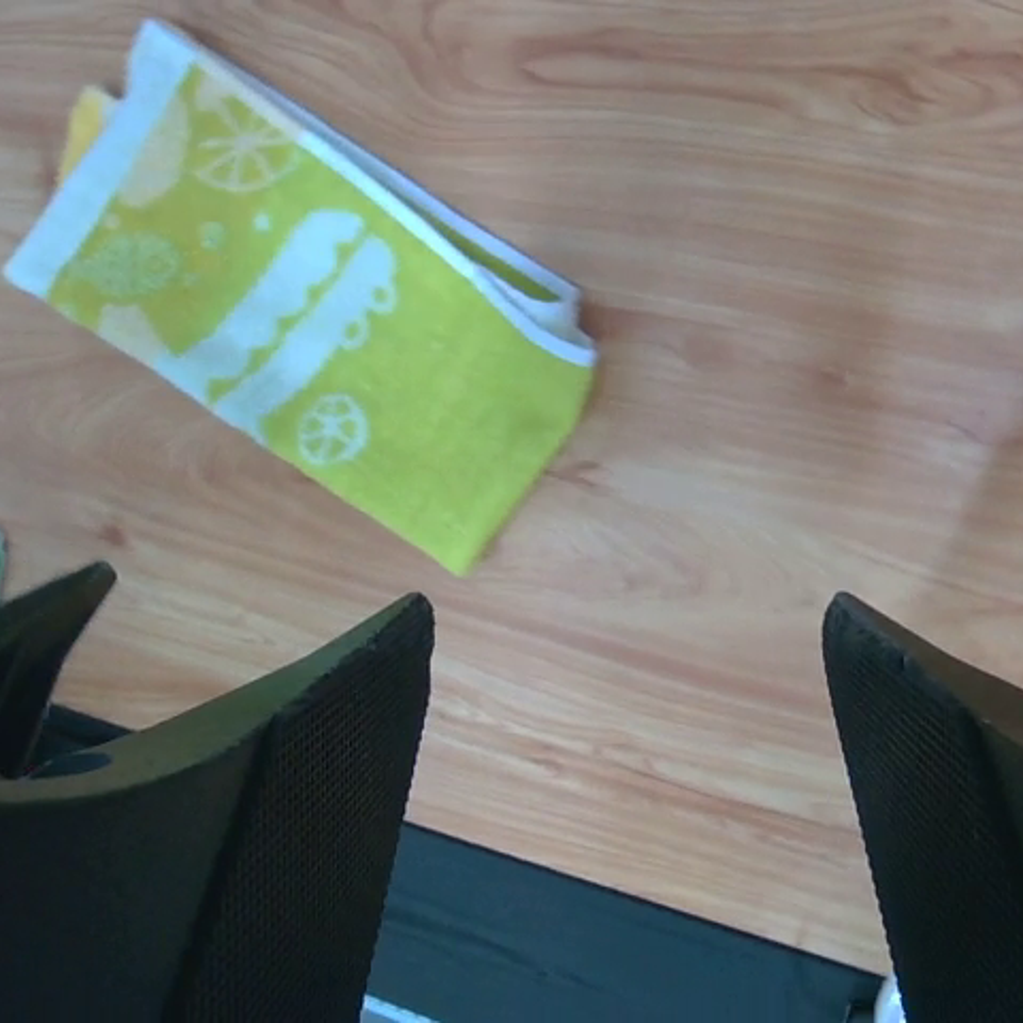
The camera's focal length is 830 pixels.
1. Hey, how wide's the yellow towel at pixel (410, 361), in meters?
I'd say 0.133 m.
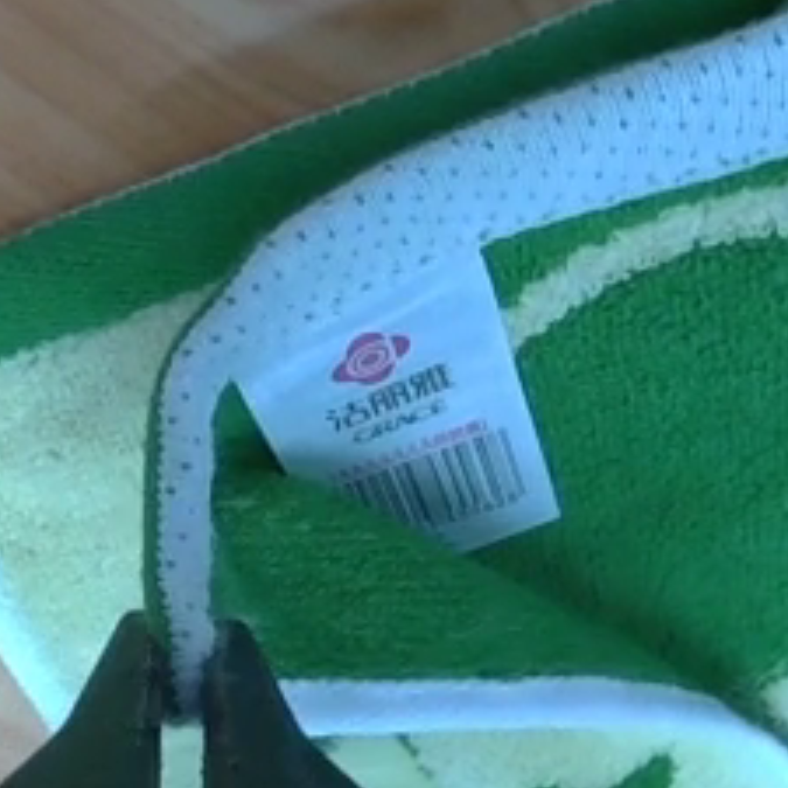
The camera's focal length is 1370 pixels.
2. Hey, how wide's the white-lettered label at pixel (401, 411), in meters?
I'd say 0.029 m.
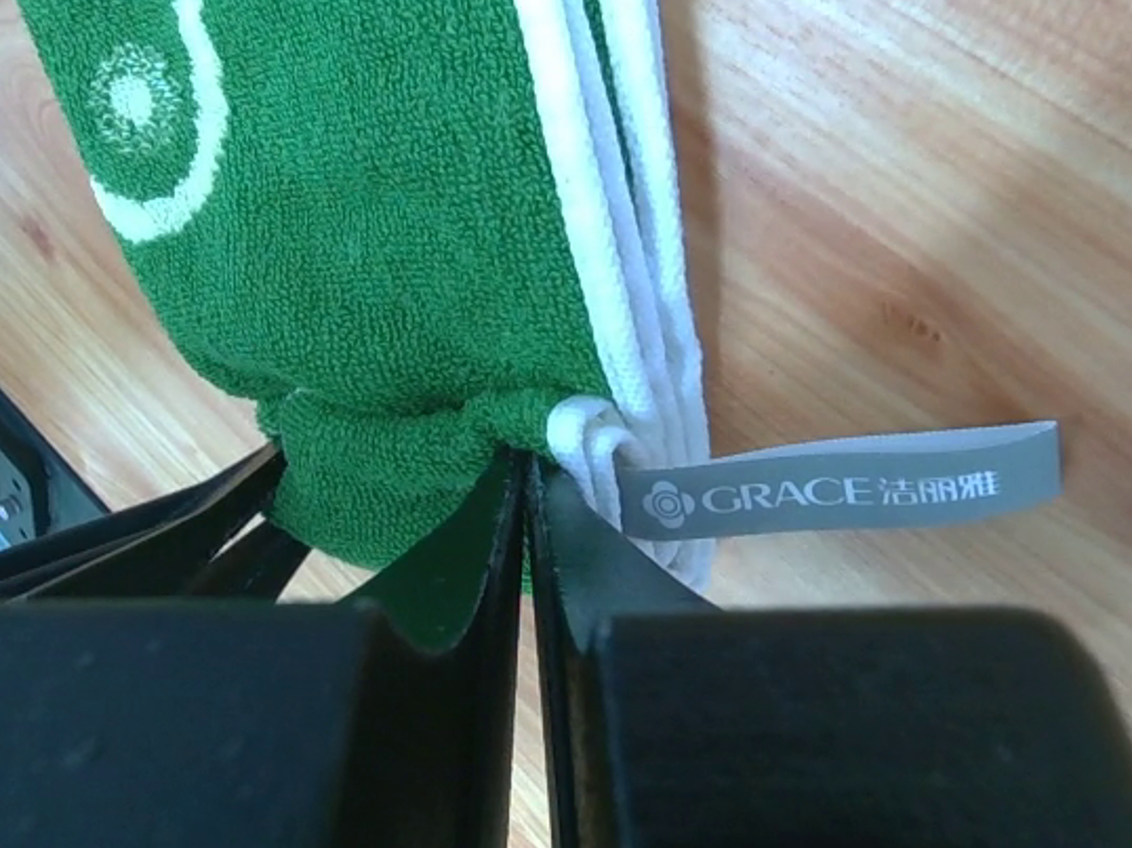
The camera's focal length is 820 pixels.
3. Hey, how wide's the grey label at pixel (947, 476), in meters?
I'd say 0.012 m.
